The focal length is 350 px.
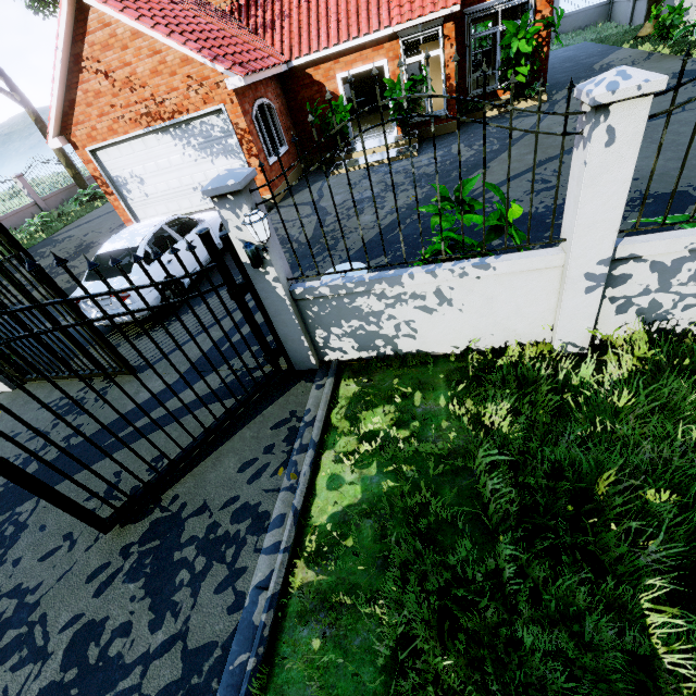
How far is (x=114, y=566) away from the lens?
3480mm

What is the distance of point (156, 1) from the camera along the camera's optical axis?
9.94m

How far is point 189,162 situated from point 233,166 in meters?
1.43

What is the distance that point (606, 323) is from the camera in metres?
3.83

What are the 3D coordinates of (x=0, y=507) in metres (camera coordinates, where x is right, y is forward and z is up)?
(-4.45, 4.46, -2.04)

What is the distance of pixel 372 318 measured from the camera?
4.31 meters

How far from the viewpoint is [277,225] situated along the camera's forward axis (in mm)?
9773

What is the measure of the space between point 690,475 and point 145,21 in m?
13.1

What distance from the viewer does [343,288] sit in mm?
4059

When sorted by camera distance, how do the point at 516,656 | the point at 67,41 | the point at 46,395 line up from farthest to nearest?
the point at 67,41 → the point at 46,395 → the point at 516,656

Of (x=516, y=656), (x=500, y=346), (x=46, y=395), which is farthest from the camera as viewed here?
(x=46, y=395)

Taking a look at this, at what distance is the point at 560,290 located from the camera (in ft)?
11.9

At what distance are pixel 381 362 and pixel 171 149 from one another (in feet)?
34.7

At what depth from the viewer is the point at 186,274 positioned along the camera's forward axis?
360cm

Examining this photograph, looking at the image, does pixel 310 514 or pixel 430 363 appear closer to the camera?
pixel 310 514

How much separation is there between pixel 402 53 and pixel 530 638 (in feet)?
47.6

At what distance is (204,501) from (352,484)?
165 centimetres

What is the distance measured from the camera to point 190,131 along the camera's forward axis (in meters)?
10.3

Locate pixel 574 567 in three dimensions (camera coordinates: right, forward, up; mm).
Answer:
(1694, 2600, -1637)

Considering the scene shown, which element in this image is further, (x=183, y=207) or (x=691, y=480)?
(x=183, y=207)

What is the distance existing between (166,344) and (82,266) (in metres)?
8.04

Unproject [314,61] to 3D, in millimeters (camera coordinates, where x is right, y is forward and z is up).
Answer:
(-1119, 11742, 9669)
